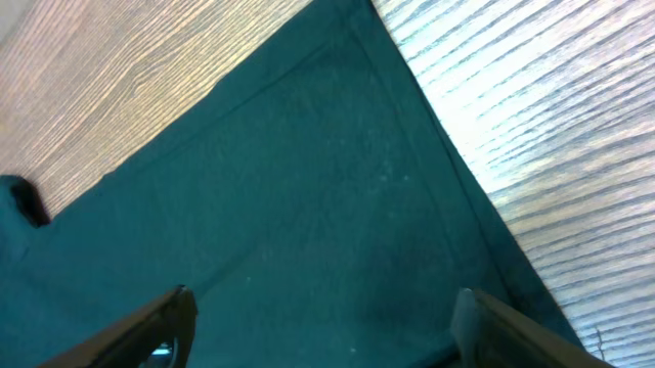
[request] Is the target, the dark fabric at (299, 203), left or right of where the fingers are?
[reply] left
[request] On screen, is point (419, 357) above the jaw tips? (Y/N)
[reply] N
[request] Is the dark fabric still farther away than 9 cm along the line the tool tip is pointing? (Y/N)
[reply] Y
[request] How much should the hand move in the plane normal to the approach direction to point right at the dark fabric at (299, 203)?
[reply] 1.9 cm to the left, 4.1 cm down
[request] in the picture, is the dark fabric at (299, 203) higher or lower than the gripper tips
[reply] higher
